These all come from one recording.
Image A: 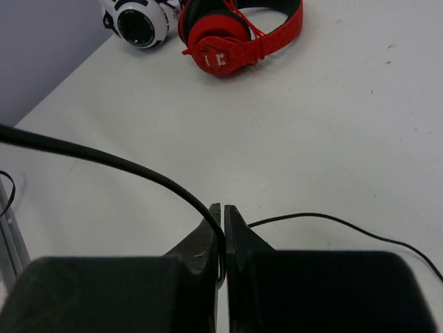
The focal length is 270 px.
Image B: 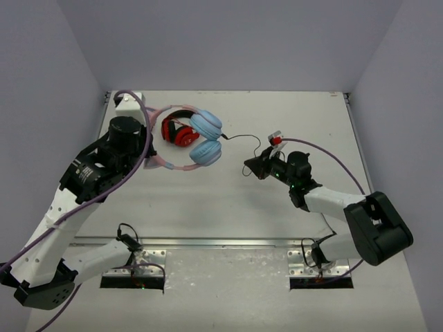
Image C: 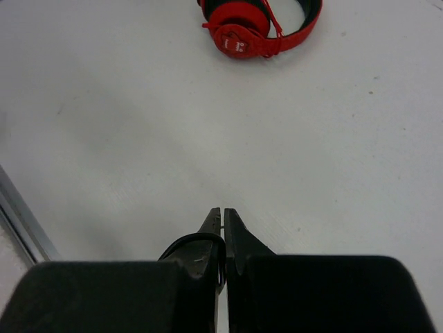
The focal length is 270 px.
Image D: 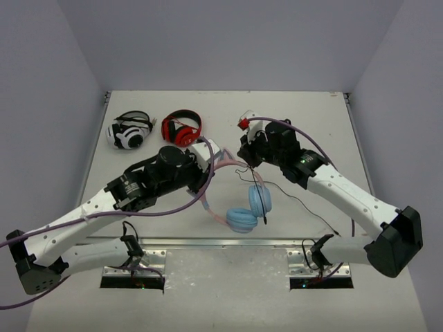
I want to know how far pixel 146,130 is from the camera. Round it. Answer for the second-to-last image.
41 cm
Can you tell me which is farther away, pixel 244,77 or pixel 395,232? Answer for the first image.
pixel 244,77
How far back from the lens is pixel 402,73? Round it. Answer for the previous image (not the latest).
40 cm
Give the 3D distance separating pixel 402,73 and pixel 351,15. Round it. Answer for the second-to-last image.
12 cm
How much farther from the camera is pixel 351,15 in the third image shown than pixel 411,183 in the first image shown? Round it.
19 cm
